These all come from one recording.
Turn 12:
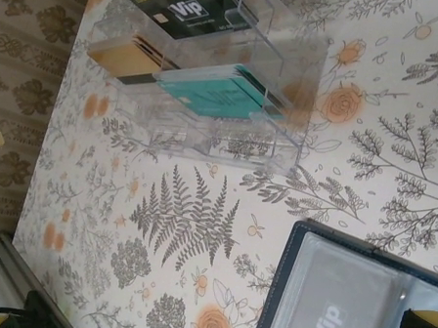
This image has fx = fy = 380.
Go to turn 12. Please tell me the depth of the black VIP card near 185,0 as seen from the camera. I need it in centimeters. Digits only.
25.8
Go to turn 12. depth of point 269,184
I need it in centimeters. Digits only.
30.1
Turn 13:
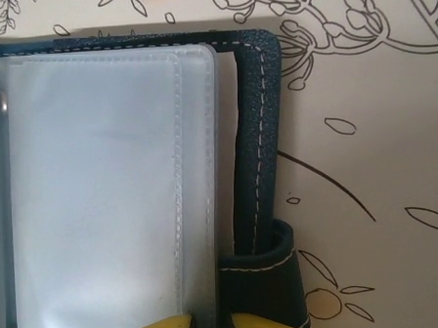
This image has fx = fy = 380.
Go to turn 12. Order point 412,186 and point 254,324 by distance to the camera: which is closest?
point 412,186
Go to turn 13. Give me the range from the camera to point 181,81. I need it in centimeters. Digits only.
8.3
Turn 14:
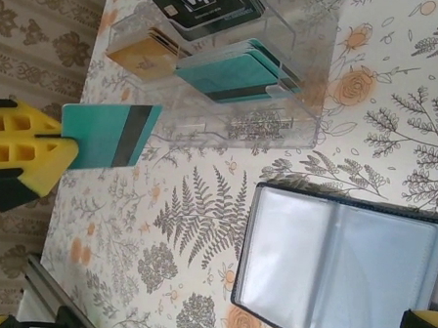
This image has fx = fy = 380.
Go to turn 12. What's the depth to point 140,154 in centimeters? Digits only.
43.9
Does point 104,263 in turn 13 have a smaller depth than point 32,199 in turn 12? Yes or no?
Yes
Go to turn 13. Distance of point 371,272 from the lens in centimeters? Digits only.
8.5
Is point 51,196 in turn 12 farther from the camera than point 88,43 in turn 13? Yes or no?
Yes
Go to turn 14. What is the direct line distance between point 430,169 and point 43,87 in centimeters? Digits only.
67.8
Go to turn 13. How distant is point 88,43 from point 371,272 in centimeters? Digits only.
8.8
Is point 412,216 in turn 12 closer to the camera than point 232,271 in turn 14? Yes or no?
Yes
